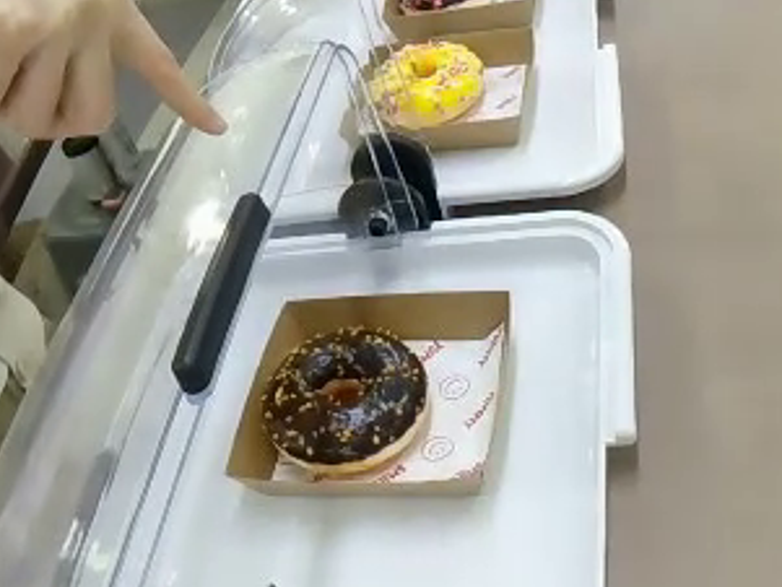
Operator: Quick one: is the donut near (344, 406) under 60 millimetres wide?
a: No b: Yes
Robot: a
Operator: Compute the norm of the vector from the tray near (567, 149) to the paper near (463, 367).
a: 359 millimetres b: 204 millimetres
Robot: b
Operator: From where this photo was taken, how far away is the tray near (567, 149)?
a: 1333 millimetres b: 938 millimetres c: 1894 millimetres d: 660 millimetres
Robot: d
